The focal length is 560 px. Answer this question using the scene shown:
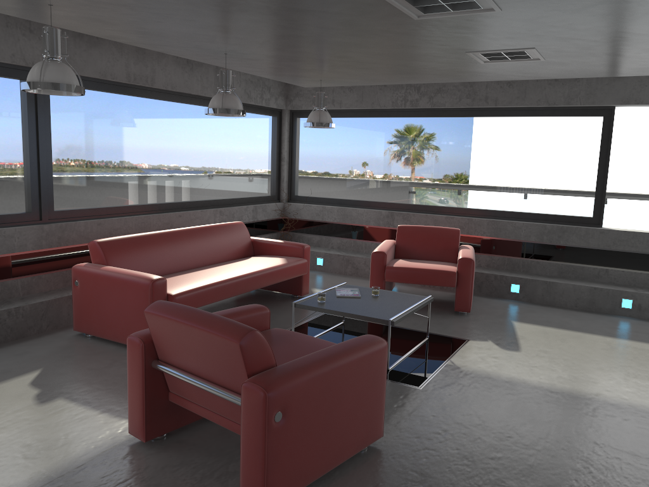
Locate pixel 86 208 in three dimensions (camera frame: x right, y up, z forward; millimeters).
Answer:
(-2556, 371, 6037)

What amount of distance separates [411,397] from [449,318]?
89.5 inches

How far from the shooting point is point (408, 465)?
3.20m

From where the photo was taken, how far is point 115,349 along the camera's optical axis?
16.1 ft

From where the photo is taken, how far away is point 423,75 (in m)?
6.12

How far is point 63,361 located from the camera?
4585 mm

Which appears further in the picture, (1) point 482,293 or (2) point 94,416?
(1) point 482,293

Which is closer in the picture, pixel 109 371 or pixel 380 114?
pixel 109 371

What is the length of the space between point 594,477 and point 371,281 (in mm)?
3691

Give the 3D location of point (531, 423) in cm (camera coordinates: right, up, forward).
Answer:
(139, -121, 377)

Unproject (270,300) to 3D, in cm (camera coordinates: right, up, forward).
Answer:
(-65, -69, 673)

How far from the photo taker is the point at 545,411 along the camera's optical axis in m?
3.95

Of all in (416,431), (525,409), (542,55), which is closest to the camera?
(416,431)

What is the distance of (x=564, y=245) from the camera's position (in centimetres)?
721

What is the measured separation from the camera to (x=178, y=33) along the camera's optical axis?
174 inches

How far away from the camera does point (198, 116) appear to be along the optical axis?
24.5 ft

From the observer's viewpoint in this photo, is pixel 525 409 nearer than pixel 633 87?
Yes

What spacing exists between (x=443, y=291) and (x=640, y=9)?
4687mm

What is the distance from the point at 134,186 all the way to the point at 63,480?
14.0ft

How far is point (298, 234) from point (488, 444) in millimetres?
6013

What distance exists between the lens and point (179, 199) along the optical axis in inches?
288

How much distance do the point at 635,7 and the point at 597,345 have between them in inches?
131

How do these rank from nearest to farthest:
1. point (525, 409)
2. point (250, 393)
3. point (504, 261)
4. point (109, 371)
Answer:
1. point (250, 393)
2. point (525, 409)
3. point (109, 371)
4. point (504, 261)
